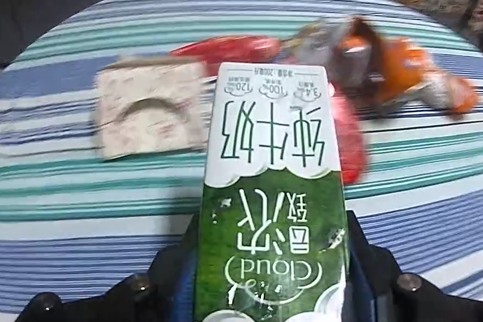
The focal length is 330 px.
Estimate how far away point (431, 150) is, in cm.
27.0
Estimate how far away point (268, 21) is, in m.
0.391
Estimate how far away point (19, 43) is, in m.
0.978
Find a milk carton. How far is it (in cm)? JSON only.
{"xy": [273, 188], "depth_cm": 10.5}
